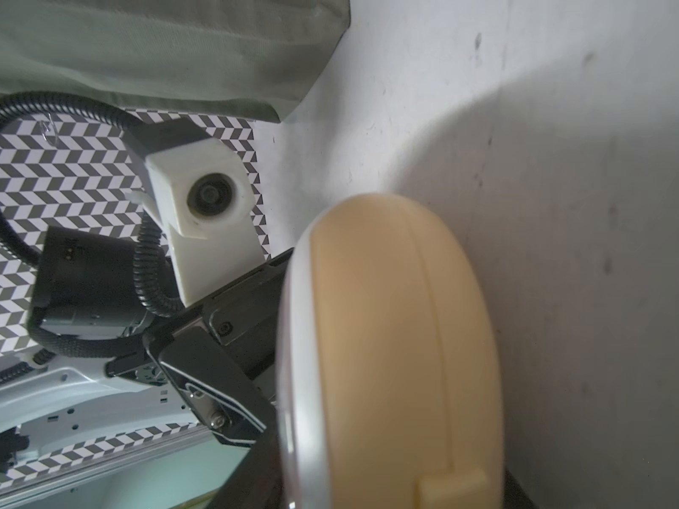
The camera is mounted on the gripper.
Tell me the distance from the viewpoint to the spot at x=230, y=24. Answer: about 11.9cm
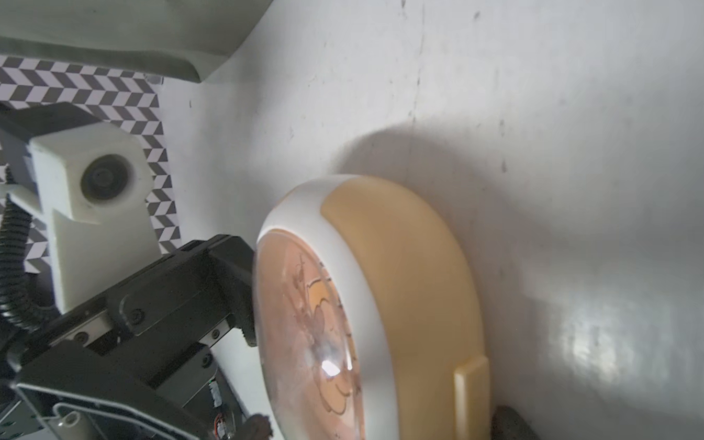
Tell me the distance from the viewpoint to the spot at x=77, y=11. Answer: about 16.5cm
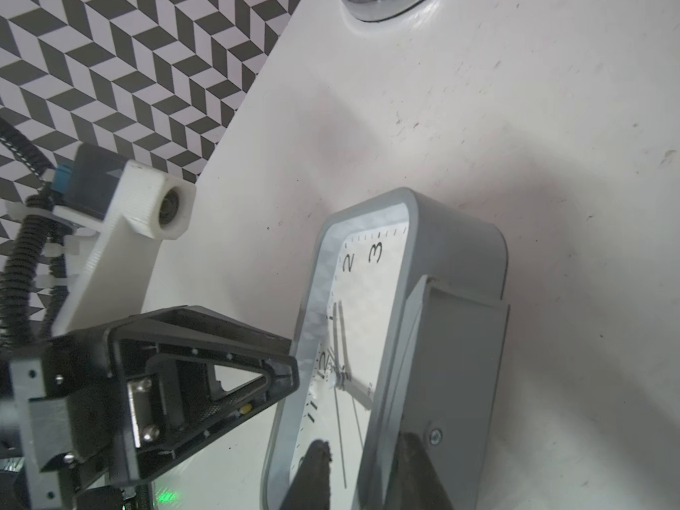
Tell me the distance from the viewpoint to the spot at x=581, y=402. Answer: about 13.2cm
